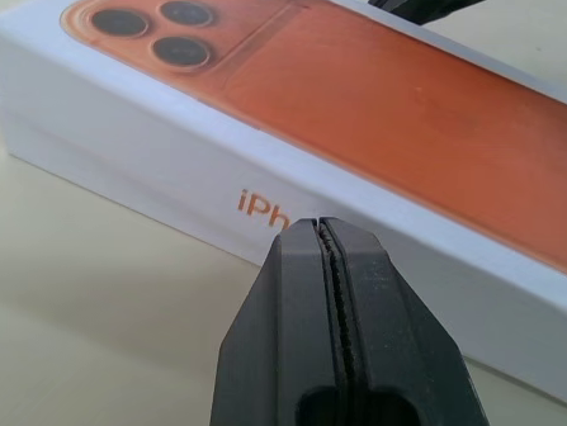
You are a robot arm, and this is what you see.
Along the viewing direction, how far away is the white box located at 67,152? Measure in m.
Roughly 0.130 m
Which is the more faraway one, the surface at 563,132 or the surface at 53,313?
The surface at 563,132
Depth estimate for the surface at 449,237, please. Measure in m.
Roughly 0.099 m
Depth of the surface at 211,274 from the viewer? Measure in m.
Roughly 0.128 m
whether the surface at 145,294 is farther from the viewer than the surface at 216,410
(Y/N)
Y
